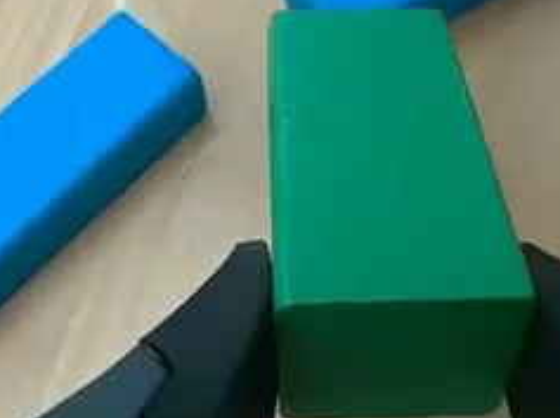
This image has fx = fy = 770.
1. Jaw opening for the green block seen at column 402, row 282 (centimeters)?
Around 2.8 cm, I'd say.
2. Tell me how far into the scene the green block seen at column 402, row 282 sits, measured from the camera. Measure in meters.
Somewhere near 0.086 m.
